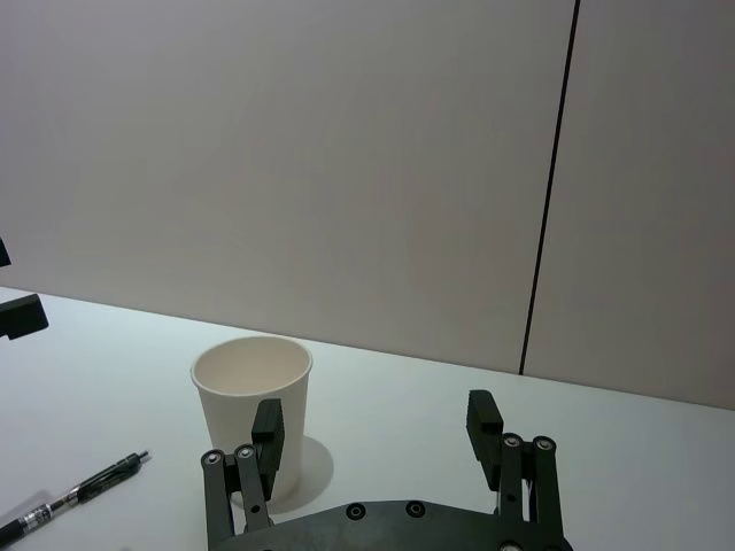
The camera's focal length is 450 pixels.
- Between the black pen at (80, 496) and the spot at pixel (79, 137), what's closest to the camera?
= black pen at (80, 496)
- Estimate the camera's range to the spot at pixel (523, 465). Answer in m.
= 0.137
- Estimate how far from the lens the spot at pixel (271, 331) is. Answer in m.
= 0.628
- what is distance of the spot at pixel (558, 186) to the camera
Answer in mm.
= 451
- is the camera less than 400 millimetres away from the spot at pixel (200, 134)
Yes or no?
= no
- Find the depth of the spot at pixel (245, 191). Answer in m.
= 0.563
